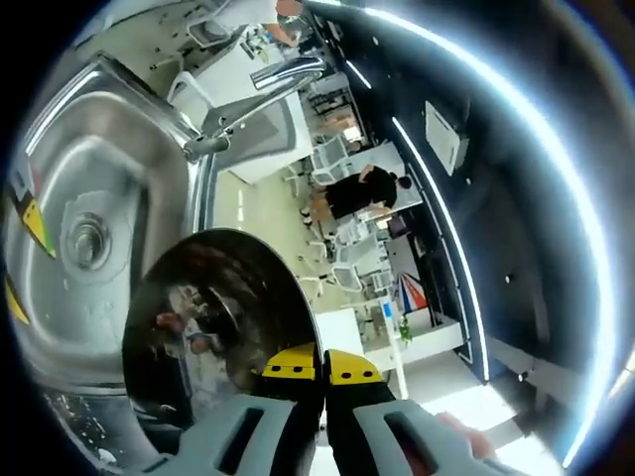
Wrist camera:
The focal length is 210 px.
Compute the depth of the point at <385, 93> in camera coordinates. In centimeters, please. Approx. 345.0 cm.
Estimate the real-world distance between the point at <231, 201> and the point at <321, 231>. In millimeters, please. Approx. 1898 mm.
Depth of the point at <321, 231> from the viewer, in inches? Approx. 134.6 in.
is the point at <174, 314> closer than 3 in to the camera No.
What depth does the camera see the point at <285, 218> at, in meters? Approx. 2.604 m.
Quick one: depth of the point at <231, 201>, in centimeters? Approx. 168.7 cm.
